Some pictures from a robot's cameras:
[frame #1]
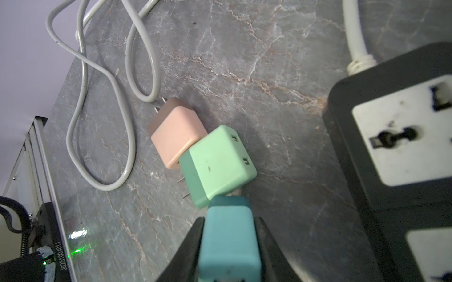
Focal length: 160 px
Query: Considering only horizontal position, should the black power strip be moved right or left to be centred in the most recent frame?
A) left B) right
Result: A)
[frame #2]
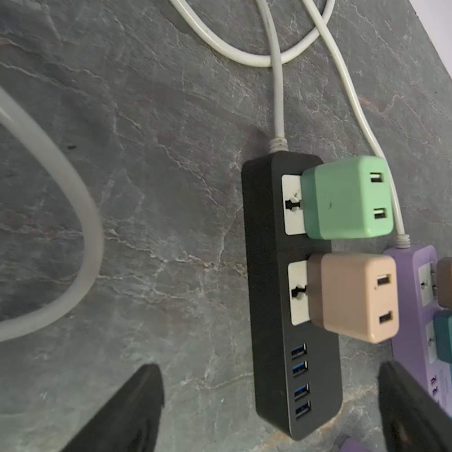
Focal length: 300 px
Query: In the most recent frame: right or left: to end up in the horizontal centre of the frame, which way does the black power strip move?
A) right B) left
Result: B)
